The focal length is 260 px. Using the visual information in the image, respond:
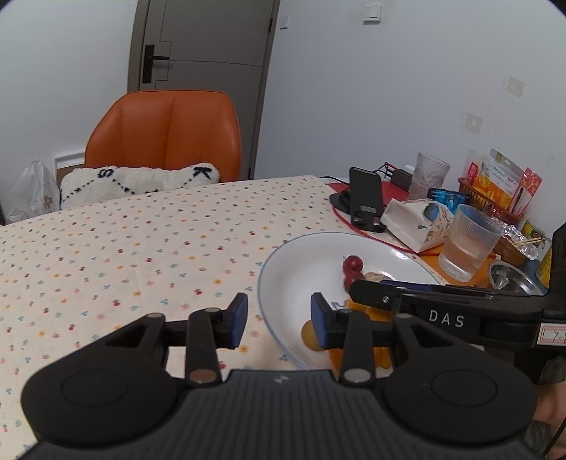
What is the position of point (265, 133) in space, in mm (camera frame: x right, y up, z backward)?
(-103, 676, -1646)

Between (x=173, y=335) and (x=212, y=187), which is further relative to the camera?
(x=212, y=187)

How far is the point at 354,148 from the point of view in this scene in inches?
41.60

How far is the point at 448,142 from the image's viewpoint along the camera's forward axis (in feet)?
2.255

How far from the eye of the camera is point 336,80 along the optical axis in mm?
1039

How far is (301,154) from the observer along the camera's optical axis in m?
1.369

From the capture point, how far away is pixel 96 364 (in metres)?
0.053

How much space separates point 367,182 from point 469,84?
59.1 centimetres

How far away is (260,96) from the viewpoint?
5.174 ft

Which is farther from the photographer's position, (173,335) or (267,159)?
(267,159)

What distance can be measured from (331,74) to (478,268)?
1087 mm

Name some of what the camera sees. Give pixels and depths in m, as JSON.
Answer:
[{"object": "orange chair", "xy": [166, 134], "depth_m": 0.665}, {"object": "pillow", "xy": [141, 184], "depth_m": 0.589}, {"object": "red fruits", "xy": [354, 266], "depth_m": 0.280}, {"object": "snack basket", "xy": [495, 191], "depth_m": 0.533}]

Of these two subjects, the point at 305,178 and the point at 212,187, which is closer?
the point at 212,187

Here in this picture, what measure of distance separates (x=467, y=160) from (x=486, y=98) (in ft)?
0.707

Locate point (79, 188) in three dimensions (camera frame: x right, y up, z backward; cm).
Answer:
(-52.4, 12.4, -52.9)

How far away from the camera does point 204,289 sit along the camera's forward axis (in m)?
0.258

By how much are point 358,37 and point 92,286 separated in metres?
1.229

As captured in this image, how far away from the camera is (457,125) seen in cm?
64.0
